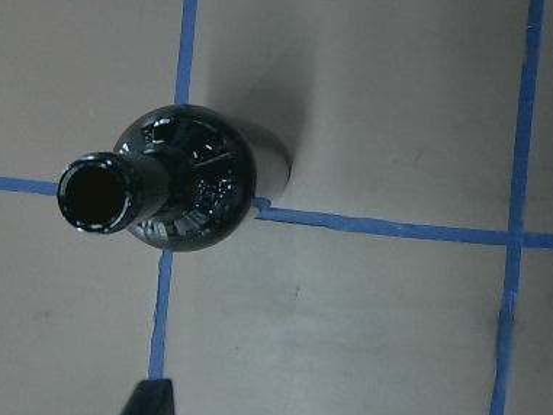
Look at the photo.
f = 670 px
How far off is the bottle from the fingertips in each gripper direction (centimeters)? Left: 7.3 cm, up: 3.2 cm and forward: 12.4 cm.
